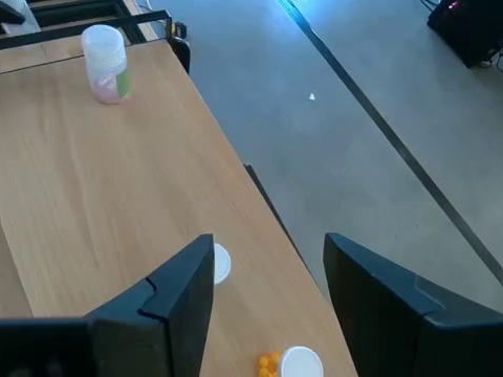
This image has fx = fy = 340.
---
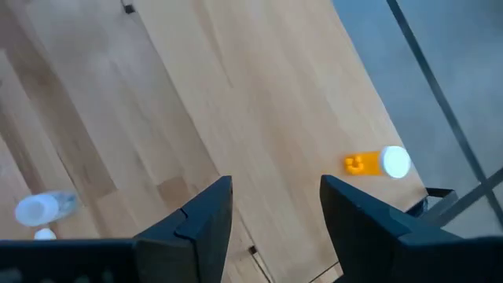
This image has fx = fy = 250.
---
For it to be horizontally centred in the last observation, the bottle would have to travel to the right.
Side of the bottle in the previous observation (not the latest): left.
